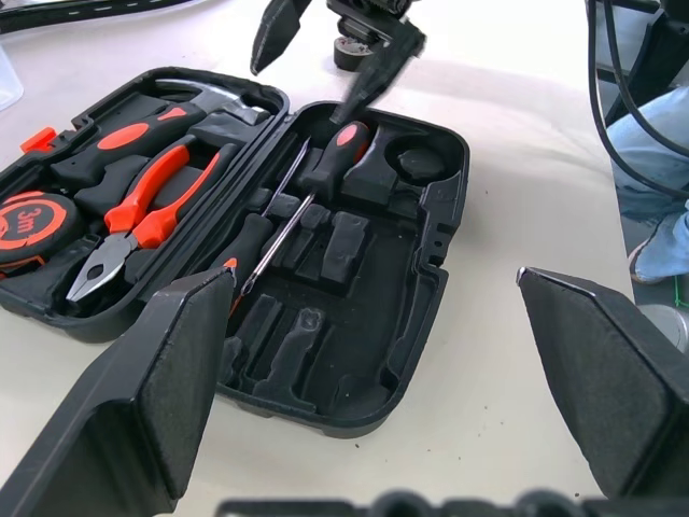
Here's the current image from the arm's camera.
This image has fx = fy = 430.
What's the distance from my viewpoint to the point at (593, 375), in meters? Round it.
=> The point at (593, 375) has a depth from the camera of 0.07m.
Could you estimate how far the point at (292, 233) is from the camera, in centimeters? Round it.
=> Relative to the camera, the point at (292, 233) sits at a depth of 26cm.
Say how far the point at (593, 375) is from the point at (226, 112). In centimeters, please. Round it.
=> The Euclidean distance from the point at (593, 375) to the point at (226, 112) measures 34cm.
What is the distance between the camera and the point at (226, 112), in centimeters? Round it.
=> Measured from the camera, the point at (226, 112) is 34cm away.
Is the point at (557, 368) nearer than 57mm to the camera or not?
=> No.
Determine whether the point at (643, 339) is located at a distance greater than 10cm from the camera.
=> No.
